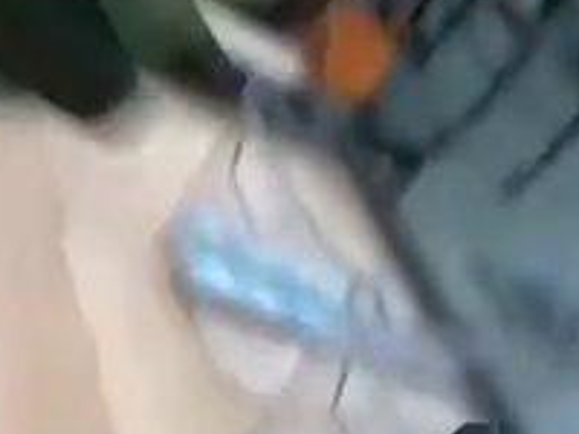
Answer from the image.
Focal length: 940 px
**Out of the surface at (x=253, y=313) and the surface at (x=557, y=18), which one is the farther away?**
surface at (x=557, y=18)

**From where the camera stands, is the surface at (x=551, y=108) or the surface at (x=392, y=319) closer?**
surface at (x=392, y=319)

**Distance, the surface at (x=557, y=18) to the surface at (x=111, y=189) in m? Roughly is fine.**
3.53

